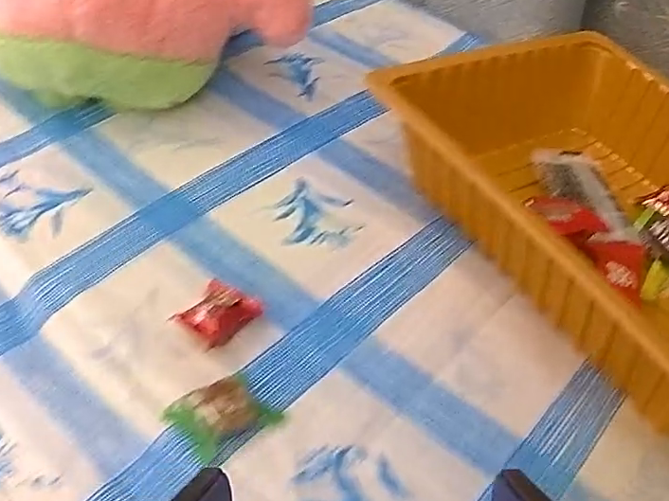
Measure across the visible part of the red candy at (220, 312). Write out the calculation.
Actual size ≈ 2.9 cm
Edges: (196, 335), (241, 292)
Size in pixels = sqrt((241 - 196)^2 + (335 - 292)^2) = 62 px
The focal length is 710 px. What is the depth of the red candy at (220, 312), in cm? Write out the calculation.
Distance from the camera = focal length * actual size / size in pixels = 710 * 2.9 / 62 = 33.2 cm
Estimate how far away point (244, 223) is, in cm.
37.9
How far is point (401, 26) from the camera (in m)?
0.561
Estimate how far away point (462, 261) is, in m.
0.380
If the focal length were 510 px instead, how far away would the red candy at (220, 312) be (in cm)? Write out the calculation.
Distance from the camera = focal length * actual size / size in pixels = 510 * 2.9 / 62 = 23.9 cm
